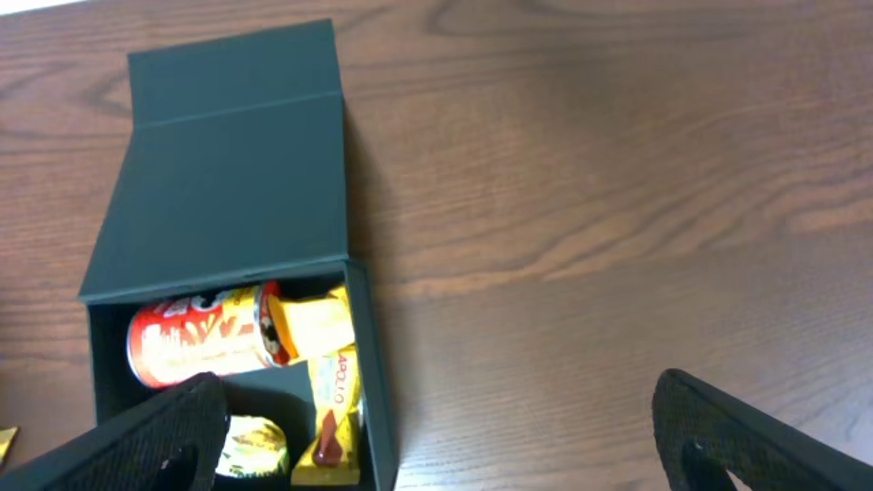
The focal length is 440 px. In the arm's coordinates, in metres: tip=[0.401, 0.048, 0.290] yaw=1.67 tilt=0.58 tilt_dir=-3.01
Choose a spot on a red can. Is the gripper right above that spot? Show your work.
Red can: at (205, 333)
Where the gripper would land: (441, 334)
Offset right in the image ~ -0.174 m
Offset up in the image ~ 0.002 m
Image right, in the arm's axes = (cos(yaw), sin(yaw)) = (cos(1.67), sin(1.67)) = (-0.099, 0.995)
Image up, in the arm's axes = (-sin(yaw), cos(yaw)) = (-0.995, -0.099)
Move = offset right * image right + offset up * image up = -0.174 * (-0.099, 0.995) + 0.002 * (-0.995, -0.099) = (0.015, -0.173) m
New position = tip + move = (0.401, 0.048) + (0.015, -0.173) = (0.416, -0.125) m
Length of the move = sqrt(0.015**2 + (-0.173)**2) = 0.174 m
Lined up (within 0.02 m)? 0.174 >= 0.02, so no
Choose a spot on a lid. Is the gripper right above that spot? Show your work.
Lid: at (225, 212)
Where the gripper would land: (441, 334)
Offset right in the image ~ -0.171 m
Offset up in the image ~ 0.096 m
Image right, in the arm's axes = (cos(yaw), sin(yaw)) = (cos(1.67), sin(1.67)) = (-0.099, 0.995)
Image up, in the arm's axes = (-sin(yaw), cos(yaw)) = (-0.995, -0.099)
Move = offset right * image right + offset up * image up = -0.171 * (-0.099, 0.995) + 0.096 * (-0.995, -0.099) = (-0.079, -0.180) m
New position = tip + move = (0.401, 0.048) + (-0.079, -0.180) = (0.322, -0.132) m
Length of the move = sqrt((-0.079)**2 + (-0.180)**2) = 0.197 m
Lined up (within 0.02 m)? 0.197 >= 0.02, so no
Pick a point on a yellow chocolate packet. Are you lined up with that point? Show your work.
Yellow chocolate packet: at (325, 468)
Where the gripper would land: (441, 334)
Offset right in the image ~ -0.093 m
Offset up in the image ~ -0.105 m
Image right, in the arm's axes = (cos(yaw), sin(yaw)) = (cos(1.67), sin(1.67)) = (-0.099, 0.995)
Image up, in the arm's axes = (-sin(yaw), cos(yaw)) = (-0.995, -0.099)
Move = offset right * image right + offset up * image up = -0.093 * (-0.099, 0.995) + (-0.105) * (-0.995, -0.099) = (0.114, -0.082) m
New position = tip + move = (0.401, 0.048) + (0.114, -0.082) = (0.515, -0.034) m
Length of the move = sqrt(0.114**2 + (-0.082)**2) = 0.140 m
Lined up (within 0.02 m)? 0.140 >= 0.02, so no
